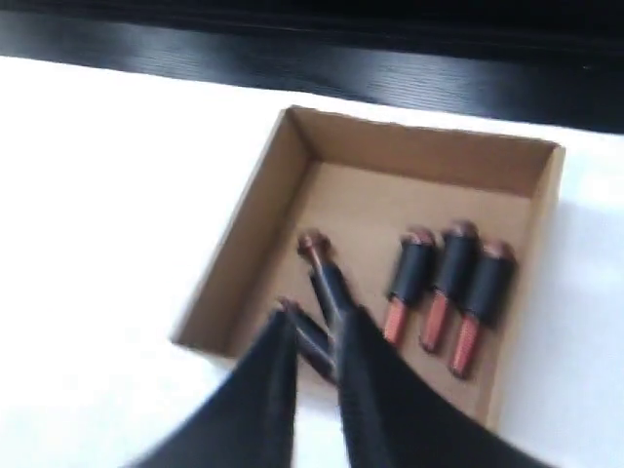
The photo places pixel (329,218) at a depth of 31.8 cm.
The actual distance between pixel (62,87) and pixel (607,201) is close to 43.8 cm.
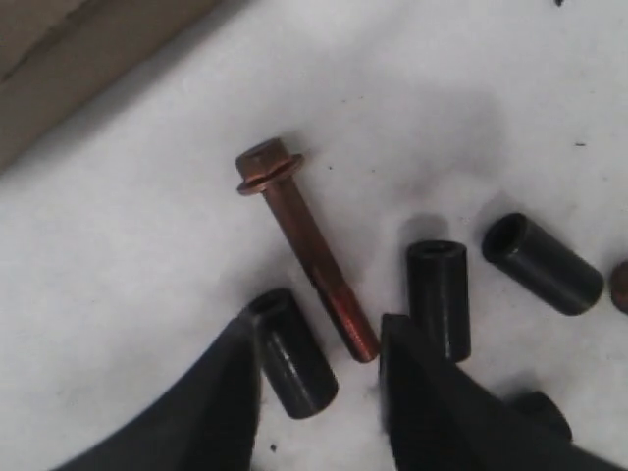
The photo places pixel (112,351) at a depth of 13.9 cm.
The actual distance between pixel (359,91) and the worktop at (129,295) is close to 8.7 cm.
